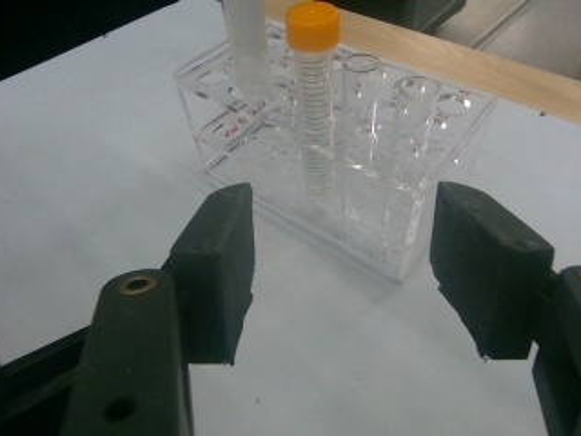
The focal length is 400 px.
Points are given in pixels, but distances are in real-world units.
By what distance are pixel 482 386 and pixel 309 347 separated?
8.1 cm

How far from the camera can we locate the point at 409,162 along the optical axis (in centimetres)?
16.8

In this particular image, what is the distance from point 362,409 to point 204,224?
12.9cm

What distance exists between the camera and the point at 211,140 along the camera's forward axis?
250 mm

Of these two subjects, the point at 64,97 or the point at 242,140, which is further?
the point at 64,97

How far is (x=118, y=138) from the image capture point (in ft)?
1.007

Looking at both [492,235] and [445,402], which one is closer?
[492,235]

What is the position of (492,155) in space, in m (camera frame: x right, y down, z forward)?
(0.141, -0.044, 0.266)

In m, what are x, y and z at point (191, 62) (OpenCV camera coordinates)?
(-0.056, -0.089, 0.230)

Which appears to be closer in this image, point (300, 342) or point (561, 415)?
point (561, 415)

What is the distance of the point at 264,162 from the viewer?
237 millimetres

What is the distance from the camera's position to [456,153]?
0.553ft

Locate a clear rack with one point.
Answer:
[358, 195]

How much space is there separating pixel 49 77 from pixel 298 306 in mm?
327

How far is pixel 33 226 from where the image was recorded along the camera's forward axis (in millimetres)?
255

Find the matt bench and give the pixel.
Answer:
(68, 182)

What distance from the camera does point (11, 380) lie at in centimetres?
6.4

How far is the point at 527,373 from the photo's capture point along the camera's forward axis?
0.572 feet

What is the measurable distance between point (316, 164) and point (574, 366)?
0.150 metres
